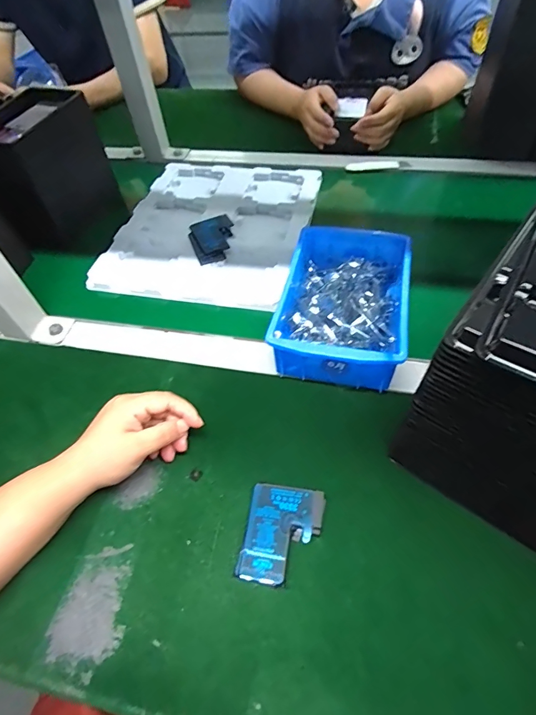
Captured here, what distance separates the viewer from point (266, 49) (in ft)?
2.740

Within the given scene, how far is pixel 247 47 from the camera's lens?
0.826m

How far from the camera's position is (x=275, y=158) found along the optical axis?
0.726m

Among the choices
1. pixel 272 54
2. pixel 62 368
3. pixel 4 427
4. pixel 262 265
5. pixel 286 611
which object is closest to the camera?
pixel 286 611

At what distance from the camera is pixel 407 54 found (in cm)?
78.4

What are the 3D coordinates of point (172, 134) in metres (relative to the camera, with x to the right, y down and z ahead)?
(-0.223, -0.519, 0.930)

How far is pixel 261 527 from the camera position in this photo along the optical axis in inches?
13.11

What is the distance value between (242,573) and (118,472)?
0.131m

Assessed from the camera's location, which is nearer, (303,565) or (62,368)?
(303,565)

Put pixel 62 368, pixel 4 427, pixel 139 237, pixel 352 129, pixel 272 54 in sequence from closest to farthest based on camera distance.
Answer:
1. pixel 4 427
2. pixel 62 368
3. pixel 139 237
4. pixel 352 129
5. pixel 272 54

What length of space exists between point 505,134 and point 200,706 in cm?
84.0

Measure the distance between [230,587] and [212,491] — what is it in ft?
0.266

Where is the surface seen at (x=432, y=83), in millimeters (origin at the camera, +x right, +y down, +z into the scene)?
(315, -524, 763)

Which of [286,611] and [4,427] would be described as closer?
[286,611]

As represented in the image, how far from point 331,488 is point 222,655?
0.501ft

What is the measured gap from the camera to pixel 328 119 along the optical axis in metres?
0.695

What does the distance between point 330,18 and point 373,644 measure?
100.7 centimetres

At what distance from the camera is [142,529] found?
0.348 m

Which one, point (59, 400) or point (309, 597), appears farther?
point (59, 400)

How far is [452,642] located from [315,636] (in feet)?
0.316

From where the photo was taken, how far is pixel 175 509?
1.172 ft

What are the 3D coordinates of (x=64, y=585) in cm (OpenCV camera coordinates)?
(-16.6, 18.5, 32.5)

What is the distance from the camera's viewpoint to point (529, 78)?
599mm
